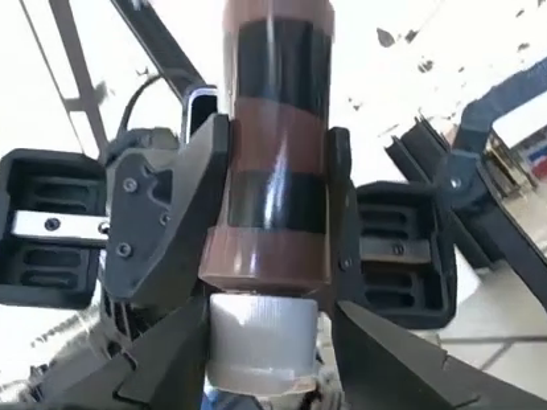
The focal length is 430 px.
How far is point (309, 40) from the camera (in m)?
0.100
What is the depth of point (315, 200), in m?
0.096
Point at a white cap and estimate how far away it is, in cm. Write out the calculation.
Pixel: (262, 364)
Edges: (210, 343), (314, 347)
Span in the image = √((314 − 210)² + (347 − 343)²) = 104 px
True span ≈ 2.4 cm
Distance from the camera = focal length × true span / span in the image = 430 × 2.4 / 104 = 9.9 cm
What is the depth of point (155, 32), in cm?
55.4
